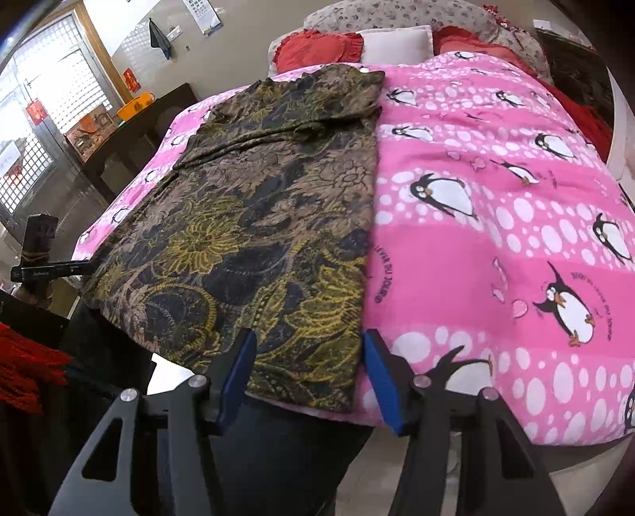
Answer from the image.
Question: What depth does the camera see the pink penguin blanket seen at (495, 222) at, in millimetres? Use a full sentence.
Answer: The pink penguin blanket seen at (495, 222) sits 142 millimetres from the camera.

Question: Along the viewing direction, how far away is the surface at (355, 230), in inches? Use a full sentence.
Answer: Along the camera's viewing axis, the surface at (355, 230) is 6.3 inches out.

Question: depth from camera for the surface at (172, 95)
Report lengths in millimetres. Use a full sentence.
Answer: Along the camera's viewing axis, the surface at (172, 95) is 1307 millimetres out.

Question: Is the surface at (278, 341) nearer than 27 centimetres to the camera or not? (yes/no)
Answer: Yes.

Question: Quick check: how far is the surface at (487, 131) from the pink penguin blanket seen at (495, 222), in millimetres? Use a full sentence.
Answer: The actual distance between the surface at (487, 131) and the pink penguin blanket seen at (495, 222) is close to 166 millimetres.

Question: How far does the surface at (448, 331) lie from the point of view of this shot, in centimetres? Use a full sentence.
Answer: The surface at (448, 331) appears at a camera distance of 11.1 centimetres.

